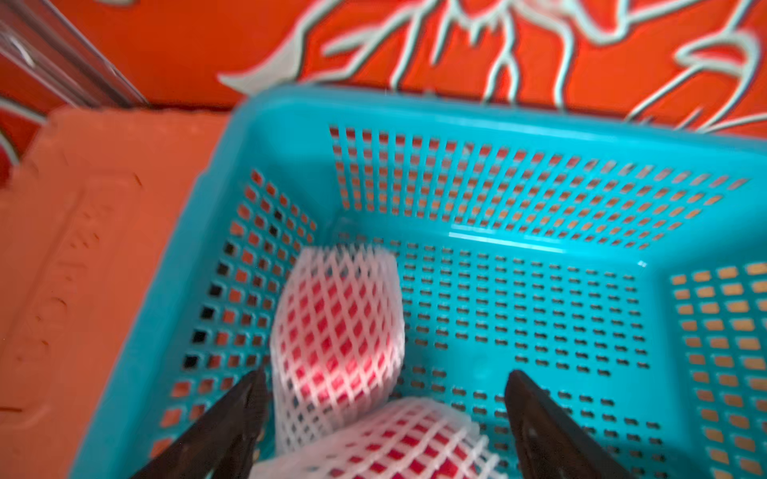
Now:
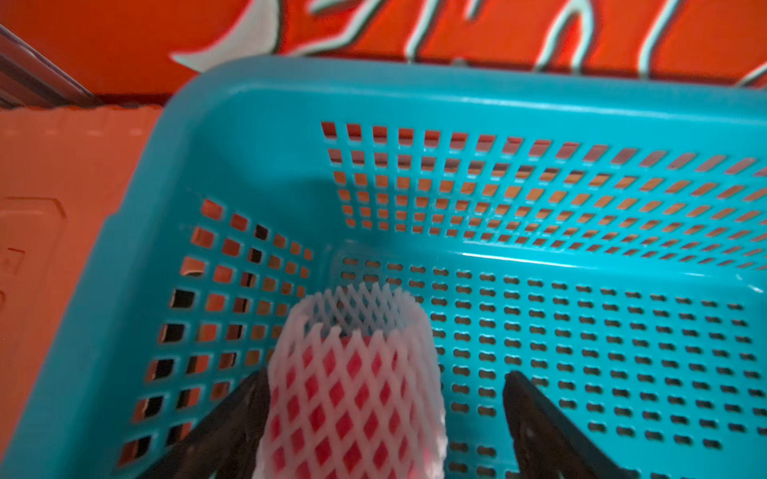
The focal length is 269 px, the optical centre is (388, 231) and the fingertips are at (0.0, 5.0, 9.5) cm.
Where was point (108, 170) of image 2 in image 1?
[172, 158]
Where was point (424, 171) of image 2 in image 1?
[412, 166]
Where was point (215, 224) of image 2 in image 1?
[251, 202]
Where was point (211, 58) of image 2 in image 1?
[248, 81]
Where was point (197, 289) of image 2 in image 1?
[238, 244]
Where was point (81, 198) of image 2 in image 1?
[153, 175]
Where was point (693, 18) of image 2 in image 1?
[584, 70]
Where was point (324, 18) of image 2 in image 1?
[334, 58]
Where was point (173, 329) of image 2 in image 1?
[222, 267]
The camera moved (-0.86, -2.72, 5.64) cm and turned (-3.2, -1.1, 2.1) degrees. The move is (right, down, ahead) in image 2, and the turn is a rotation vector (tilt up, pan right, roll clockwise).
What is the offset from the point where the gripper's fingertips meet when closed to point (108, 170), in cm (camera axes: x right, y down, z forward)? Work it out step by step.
In image 1: (172, 158)
Lens distortion: small
Without the rotation = (172, 158) rotated by (3.2, 1.1, -2.1) degrees = (174, 151)
Parallax in x = 174 − 108 = 66 px
Pixels from centre = 174 − 388 = -214 px
Depth = (focal length × move right − pixels from centre × move ahead) ÷ parallax = (269 × (-0.86) − (-214) × 5.64) ÷ 66 = (-231.34 − (-1206.96)) ÷ 66 = 975.62 ÷ 66 = 14.8 cm
Right of the camera ≈ -15.5 cm
Down from the camera ≈ -3.2 cm
From the fingertips = (right, down, depth) − fingertips = (-15.5, -3.2, 14.8) − (0.0, 5.0, 9.5) = (-15.5, -8.2, 5.3) cm
Would closing now pinch that exact spot? no
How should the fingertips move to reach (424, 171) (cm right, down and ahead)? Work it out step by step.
In image 1: (412, 166)
Lens distortion: small
Without the rotation = (412, 166) rotated by (3.2, 1.1, -2.1) degrees = (415, 149)
Parallax in y = 149 − 171 = -22 px
Pixels from centre = 149 − 231 = -82 px
Depth = (focal length × move down − pixels from centre × move ahead) ÷ parallax = (269 × (-2.72) − (-82) × 5.64) ÷ (-22) = (-731.68 − (-462.48)) ÷ (-22) = -269.2 ÷ (-22) = 12.2 cm
Right of the camera ≈ 1.7 cm
Down from the camera ≈ -2.6 cm
From the fingertips = (right, down, depth) − fingertips = (1.7, -2.6, 12.2) − (0.0, 5.0, 9.5) = (1.7, -7.6, 2.7) cm
Would closing now pinch that exact spot? no
